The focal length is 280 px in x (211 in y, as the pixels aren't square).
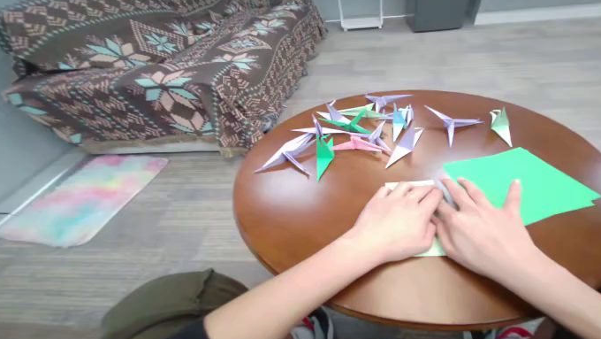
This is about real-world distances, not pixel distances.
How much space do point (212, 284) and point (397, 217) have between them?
0.890ft

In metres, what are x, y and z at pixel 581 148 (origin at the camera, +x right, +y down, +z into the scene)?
(0.458, -0.045, 0.378)

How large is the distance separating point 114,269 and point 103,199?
485 millimetres

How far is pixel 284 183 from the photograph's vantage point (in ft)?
1.547

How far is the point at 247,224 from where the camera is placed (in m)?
0.412

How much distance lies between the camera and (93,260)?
124.1cm

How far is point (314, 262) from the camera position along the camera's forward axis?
0.946 ft

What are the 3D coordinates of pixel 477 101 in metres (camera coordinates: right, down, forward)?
(0.390, -0.201, 0.553)

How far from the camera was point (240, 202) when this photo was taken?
465 mm

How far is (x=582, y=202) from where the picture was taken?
30.7 centimetres

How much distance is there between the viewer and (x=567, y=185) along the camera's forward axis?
12.99 inches

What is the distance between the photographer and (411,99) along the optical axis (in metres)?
0.567

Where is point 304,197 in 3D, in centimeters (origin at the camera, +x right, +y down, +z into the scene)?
(0.9, 5.8, 43.7)

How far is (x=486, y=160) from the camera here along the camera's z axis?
0.406 meters
